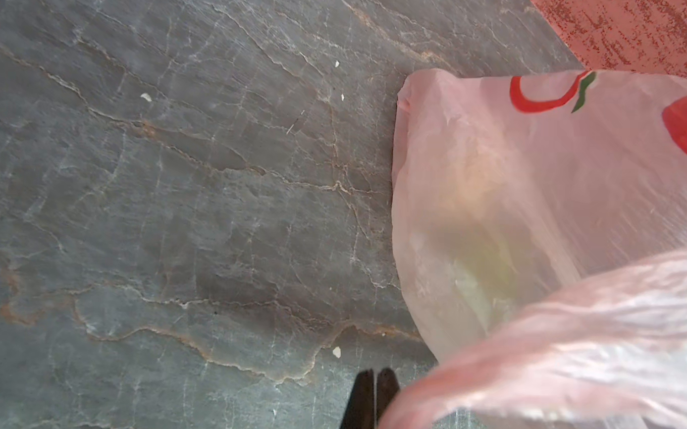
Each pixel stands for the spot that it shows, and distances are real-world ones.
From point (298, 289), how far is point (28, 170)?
0.492 feet

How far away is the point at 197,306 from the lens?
0.667 feet

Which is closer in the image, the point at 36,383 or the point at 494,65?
the point at 36,383

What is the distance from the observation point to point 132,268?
0.193m

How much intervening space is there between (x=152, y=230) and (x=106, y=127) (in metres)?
0.060

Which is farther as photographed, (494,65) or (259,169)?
(494,65)

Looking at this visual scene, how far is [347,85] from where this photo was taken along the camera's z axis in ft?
0.940

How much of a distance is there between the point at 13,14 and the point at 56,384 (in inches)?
7.02

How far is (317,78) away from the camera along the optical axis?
0.898 ft

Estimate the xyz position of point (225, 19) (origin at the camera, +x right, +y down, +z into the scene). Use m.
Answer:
(-0.084, -0.132, 0.249)

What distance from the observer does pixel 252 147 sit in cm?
23.7

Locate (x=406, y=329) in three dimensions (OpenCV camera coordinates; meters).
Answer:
(0.049, 0.082, 0.261)

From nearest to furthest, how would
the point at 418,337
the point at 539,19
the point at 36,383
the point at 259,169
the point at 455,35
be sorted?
1. the point at 36,383
2. the point at 259,169
3. the point at 418,337
4. the point at 455,35
5. the point at 539,19

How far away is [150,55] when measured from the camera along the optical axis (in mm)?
220

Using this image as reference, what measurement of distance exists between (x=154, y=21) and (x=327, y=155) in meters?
0.137

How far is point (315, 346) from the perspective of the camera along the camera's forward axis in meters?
0.227

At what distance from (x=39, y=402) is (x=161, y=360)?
0.046m

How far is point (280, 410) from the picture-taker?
211mm

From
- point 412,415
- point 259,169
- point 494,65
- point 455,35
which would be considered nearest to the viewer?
point 412,415

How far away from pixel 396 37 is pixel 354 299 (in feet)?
0.792

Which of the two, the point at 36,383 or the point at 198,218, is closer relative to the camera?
the point at 36,383

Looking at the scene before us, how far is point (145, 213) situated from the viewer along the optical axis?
7.94 inches

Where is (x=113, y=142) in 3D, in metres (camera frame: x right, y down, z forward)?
(-0.127, -0.038, 0.201)
